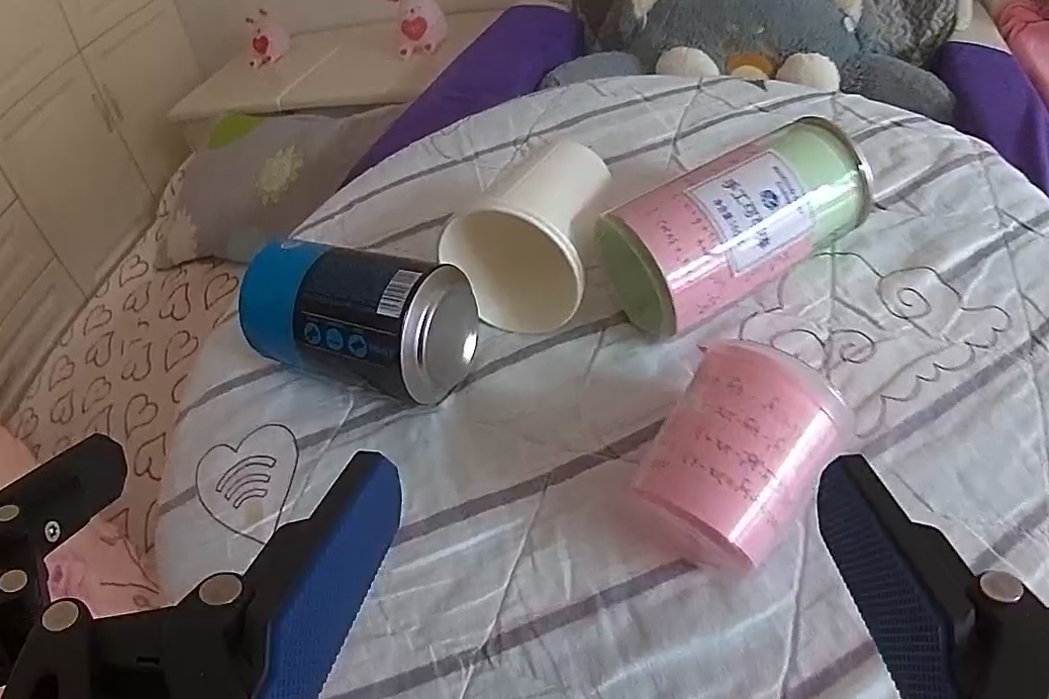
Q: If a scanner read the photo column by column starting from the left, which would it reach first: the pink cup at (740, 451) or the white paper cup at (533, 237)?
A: the white paper cup
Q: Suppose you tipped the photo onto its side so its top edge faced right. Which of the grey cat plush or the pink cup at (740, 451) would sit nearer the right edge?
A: the grey cat plush
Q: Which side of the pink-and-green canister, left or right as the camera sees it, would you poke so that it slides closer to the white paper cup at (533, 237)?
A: right
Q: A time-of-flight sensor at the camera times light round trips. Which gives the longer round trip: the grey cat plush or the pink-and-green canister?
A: the grey cat plush
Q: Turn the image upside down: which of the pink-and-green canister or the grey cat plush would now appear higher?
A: the pink-and-green canister
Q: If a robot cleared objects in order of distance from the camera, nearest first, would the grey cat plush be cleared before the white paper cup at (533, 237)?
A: no
